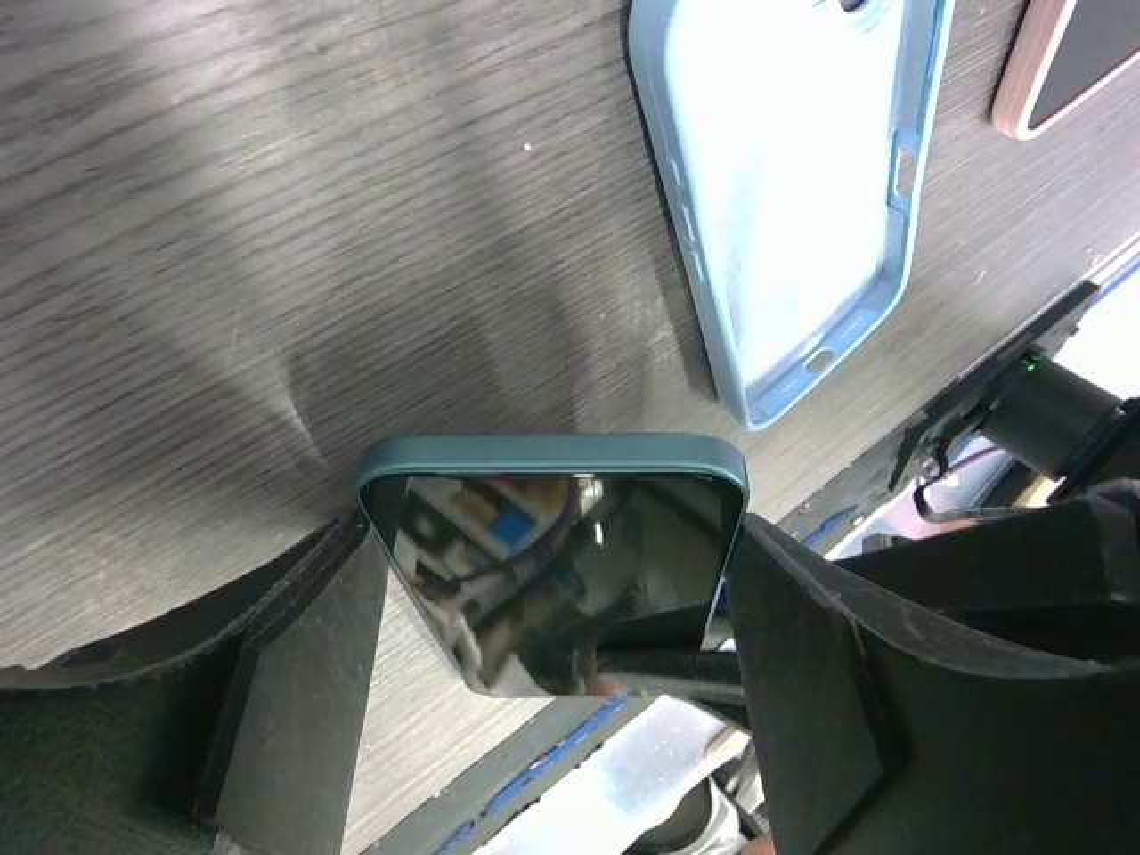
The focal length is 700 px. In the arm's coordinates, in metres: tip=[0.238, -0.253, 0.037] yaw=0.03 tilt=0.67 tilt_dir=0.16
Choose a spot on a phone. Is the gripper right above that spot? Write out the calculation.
Phone: at (1074, 45)
Spot straight below the gripper: (556, 516)
Error right in the picture: about 0.196 m
Error up in the picture: about 0.055 m
Picture right, in the arm's axes = (cos(yaw), sin(yaw)) = (cos(0.03), sin(0.03)) = (1.000, 0.030)
Picture up, in the arm's axes = (-sin(yaw), cos(yaw)) = (-0.030, 1.000)
Move = error right * picture right + error up * picture up = 0.196 * (1.000, 0.030) + 0.055 * (-0.030, 1.000) = (0.194, 0.061) m
Target = tip + move = (0.238, -0.253) + (0.194, 0.061) = (0.432, -0.192) m
Distance to move = sqrt(0.194^2 + 0.061^2) = 0.203 m
Lined up (within 0.02 m)? 0.203 >= 0.02, so no
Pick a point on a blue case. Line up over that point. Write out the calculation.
Blue case: at (789, 107)
Spot straight below the gripper: (556, 516)
Error right in the picture: about 0.080 m
Error up in the picture: about 0.061 m
Picture right, in the arm's axes = (cos(yaw), sin(yaw)) = (cos(0.03), sin(0.03)) = (1.000, 0.030)
Picture up, in the arm's axes = (-sin(yaw), cos(yaw)) = (-0.030, 1.000)
Move = error right * picture right + error up * picture up = 0.080 * (1.000, 0.030) + 0.061 * (-0.030, 1.000) = (0.078, 0.063) m
Target = tip + move = (0.238, -0.253) + (0.078, 0.063) = (0.316, -0.190) m
Distance to move = sqrt(0.078^2 + 0.063^2) = 0.100 m
Lined up before the move (within 0.02 m)? 0.100 >= 0.02, so no
